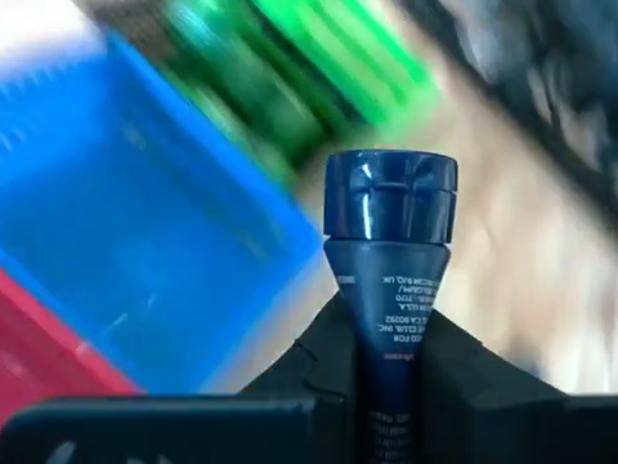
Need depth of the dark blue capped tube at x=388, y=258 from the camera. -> 0.076 m
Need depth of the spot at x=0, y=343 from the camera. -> 0.178 m
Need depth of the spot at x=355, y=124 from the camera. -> 0.307 m
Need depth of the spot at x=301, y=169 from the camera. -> 0.297 m
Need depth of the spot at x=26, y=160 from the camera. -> 0.215 m
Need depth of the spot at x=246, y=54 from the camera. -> 0.294 m
